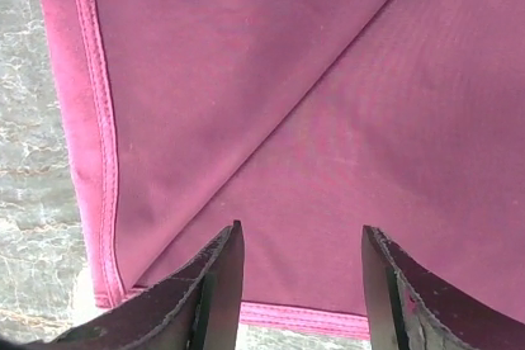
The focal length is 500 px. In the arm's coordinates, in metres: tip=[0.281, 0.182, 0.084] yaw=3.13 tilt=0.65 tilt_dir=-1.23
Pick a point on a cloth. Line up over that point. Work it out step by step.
Cloth: at (324, 50)
Where the gripper would land: (345, 174)
Offset right in the image ≈ -0.010 m
Offset up in the image ≈ 0.052 m
Image right, in the arm's axes = (cos(yaw), sin(yaw)) = (cos(3.13), sin(3.13)) = (-1.000, 0.012)
Image up, in the arm's axes = (-sin(yaw), cos(yaw)) = (-0.012, -1.000)
Move = offset right × image right + offset up × image up = -0.010 × (-1.000, 0.012) + 0.052 × (-0.012, -1.000) = (0.009, -0.052) m
New position = tip + move = (0.281, 0.182) + (0.009, -0.052) = (0.290, 0.130) m
Distance to move = √(0.009² + (-0.052)²) = 0.053 m
Lined up already (within 0.02 m)? 0.053 ≥ 0.02, so no
